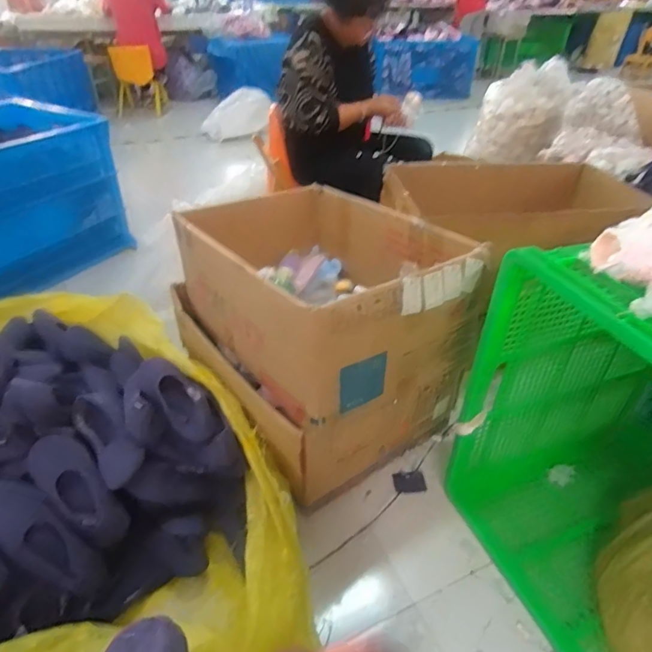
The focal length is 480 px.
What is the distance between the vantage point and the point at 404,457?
4.171 ft

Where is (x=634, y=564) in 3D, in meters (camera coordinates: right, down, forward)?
(0.606, 0.467, 0.934)

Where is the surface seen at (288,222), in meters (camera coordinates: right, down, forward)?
(-0.124, -0.346, 1.584)

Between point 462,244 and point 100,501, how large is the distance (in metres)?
0.940

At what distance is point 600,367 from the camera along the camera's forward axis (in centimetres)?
113.4

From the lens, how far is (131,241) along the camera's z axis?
233.5 centimetres

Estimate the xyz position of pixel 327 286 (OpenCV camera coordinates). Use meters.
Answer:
(0.005, -0.125, 1.516)

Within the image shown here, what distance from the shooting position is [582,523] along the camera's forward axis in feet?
3.620

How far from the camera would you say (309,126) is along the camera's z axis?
1.746m

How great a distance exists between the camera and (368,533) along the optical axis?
1.095 metres

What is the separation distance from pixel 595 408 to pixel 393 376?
623 mm

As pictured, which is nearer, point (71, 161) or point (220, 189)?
point (71, 161)

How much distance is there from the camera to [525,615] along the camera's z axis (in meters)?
0.959

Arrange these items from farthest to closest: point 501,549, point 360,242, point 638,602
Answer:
1. point 360,242
2. point 501,549
3. point 638,602

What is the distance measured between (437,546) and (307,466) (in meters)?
0.358

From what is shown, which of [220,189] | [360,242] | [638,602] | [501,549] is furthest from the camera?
[220,189]

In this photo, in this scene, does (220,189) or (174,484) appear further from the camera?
(220,189)

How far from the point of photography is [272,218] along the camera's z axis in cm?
157.8

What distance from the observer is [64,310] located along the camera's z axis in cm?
168.9

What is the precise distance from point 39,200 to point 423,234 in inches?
59.35

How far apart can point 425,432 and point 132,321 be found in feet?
2.938

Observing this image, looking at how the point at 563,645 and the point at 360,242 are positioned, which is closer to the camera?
the point at 563,645

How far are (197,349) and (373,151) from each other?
1125 mm
